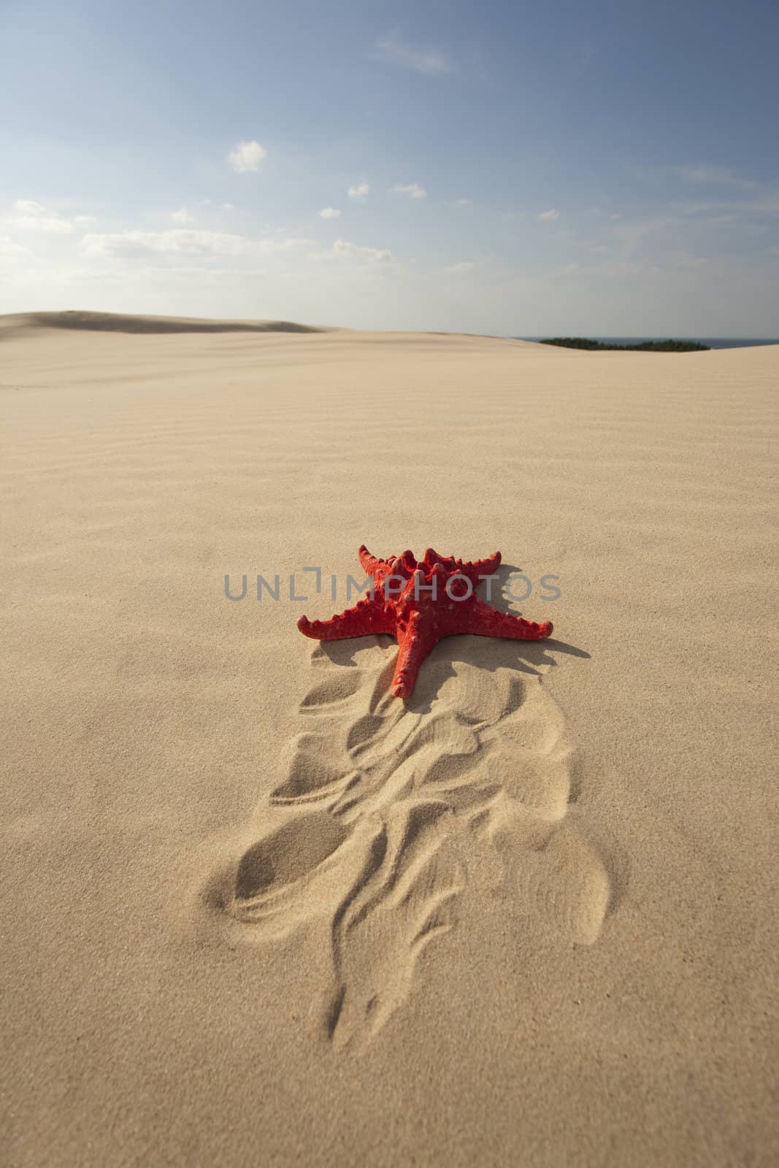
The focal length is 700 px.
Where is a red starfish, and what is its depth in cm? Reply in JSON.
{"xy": [422, 609], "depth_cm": 51.9}
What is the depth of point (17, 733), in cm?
47.8
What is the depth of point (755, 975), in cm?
33.7
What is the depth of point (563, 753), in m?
0.44
